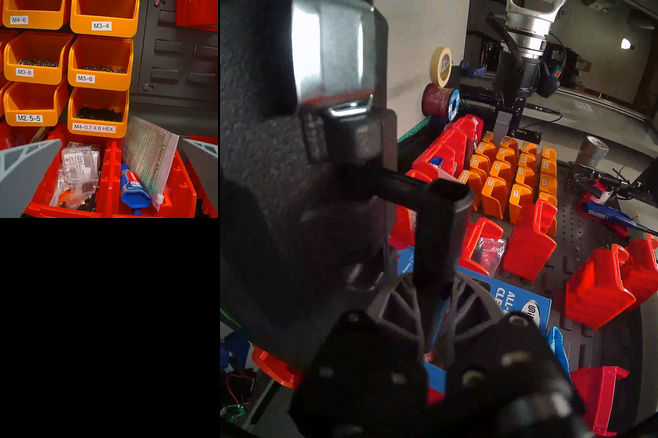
closest to cam between the spot at (51, 20) and the spot at (81, 61)? spot at (51, 20)
From the camera, how far is the orange bins at (35, 57) in inches? Digits only. 13.1
Is distance camera to the spot at (217, 181) smaller than 6 inches? Answer yes or no. yes
Could you check if the spot at (52, 71) is closer to the camera than 30 inches? Answer yes or no. yes
What's the range from the camera to the spot at (162, 162) in inches? Digits only. 9.2
8 inches: is the spot at (137, 75) farther than that from the camera? Answer yes or no. yes
What's the camera's distance to the spot at (179, 166) in inches? Digits only. 10.2
